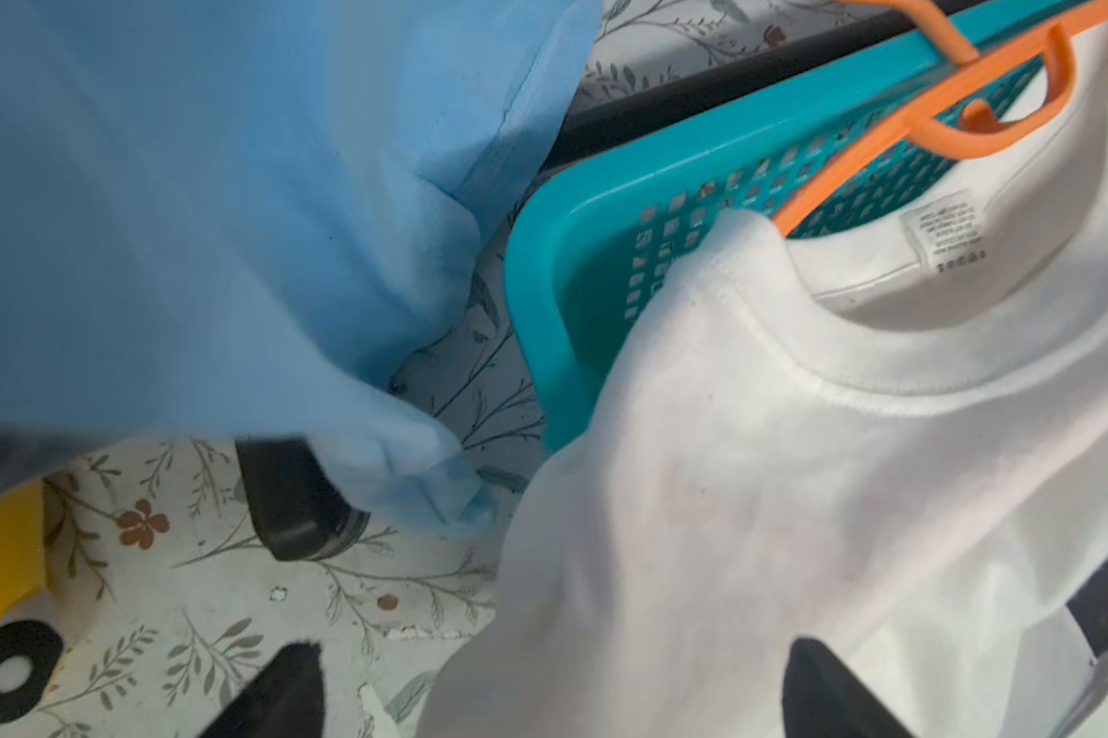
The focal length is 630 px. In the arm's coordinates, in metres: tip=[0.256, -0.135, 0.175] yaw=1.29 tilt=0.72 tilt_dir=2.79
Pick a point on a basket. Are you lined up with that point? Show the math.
Basket: pixel (590, 225)
Going straight down, the gripper lands at: (556, 614)
Offset right in the picture ≈ 0.011 m
Offset up in the picture ≈ 0.097 m
Picture right, in the arm's axes = (cos(yaw), sin(yaw)) = (cos(1.29), sin(1.29)) = (0.277, 0.961)
Picture up, in the arm's axes = (-sin(yaw), cos(yaw)) = (-0.961, 0.277)
Move = offset right × picture right + offset up × picture up = 0.011 × (0.277, 0.961) + 0.097 × (-0.961, 0.277) = (-0.090, 0.037) m
Goal = tip + move = (0.256, -0.135) + (-0.090, 0.037) = (0.166, -0.098) m
Length of the move = √((-0.090)² + 0.037²) = 0.097 m
Lined up (within 0.02 m)? 0.097 ≥ 0.02, so no
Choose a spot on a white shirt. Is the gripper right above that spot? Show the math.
White shirt: pixel (982, 386)
Going straight down, the gripper lands at: (556, 614)
Offset right in the picture ≈ 0.117 m
Offset up in the picture ≈ 0.050 m
Picture right, in the arm's axes = (cos(yaw), sin(yaw)) = (cos(1.29), sin(1.29)) = (0.277, 0.961)
Picture up, in the arm's axes = (-sin(yaw), cos(yaw)) = (-0.961, 0.277)
Move = offset right × picture right + offset up × picture up = 0.117 × (0.277, 0.961) + 0.050 × (-0.961, 0.277) = (-0.016, 0.126) m
Goal = tip + move = (0.256, -0.135) + (-0.016, 0.126) = (0.240, -0.009) m
Length of the move = √((-0.016)² + 0.126²) = 0.127 m
Lined up (within 0.02 m)? 0.127 ≥ 0.02, so no
